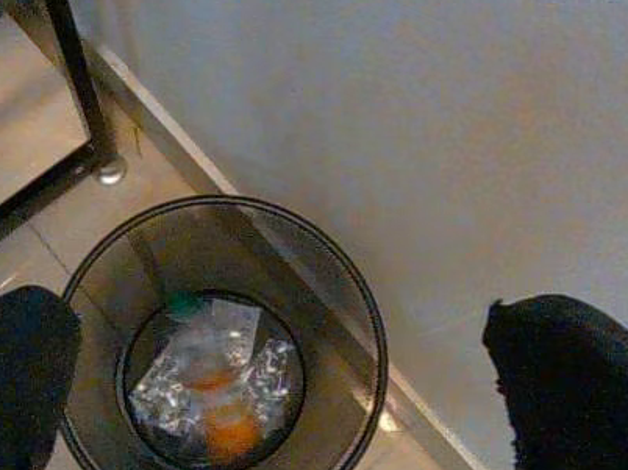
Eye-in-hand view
From the camera's point of view, which is nearer: pixel [561, 367] or the green cap at pixel [183, 305]? Format: JSON
Answer:
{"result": "pixel [561, 367]"}
Is pixel [13, 391] nearer the camera than pixel [46, 181] is? Format: JSON
Answer:
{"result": true}
What's the distance to pixel [394, 3] from the camera position in cm? No need to be exact. Format: JSON
Answer:
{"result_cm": 34}
Along the viewing direction, how far away is pixel [280, 388] in cm? No need to be exact. Format: JSON
Answer:
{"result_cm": 71}
I'm wondering how far pixel [394, 3] is from the green cap at pixel [183, 305]. Give it in cm. No need to be exact. Format: JSON
Answer:
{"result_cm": 47}
